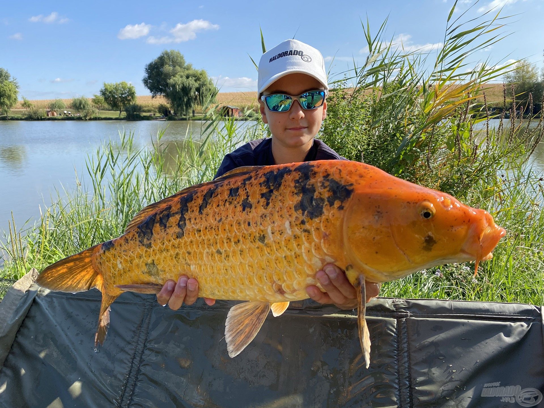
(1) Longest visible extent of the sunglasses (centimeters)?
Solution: around 13.5 cm
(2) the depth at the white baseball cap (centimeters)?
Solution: around 98.3 cm
